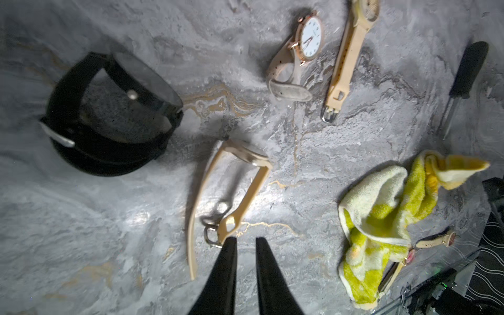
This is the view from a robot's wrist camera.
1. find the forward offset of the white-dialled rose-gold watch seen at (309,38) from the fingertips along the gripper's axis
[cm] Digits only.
10.4
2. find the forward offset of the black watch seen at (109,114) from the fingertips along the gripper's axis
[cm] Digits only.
4.5
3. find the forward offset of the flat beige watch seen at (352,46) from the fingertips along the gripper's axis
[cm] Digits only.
12.1
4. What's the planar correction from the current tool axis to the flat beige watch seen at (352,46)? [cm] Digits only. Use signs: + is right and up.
[9.5, 9.4]
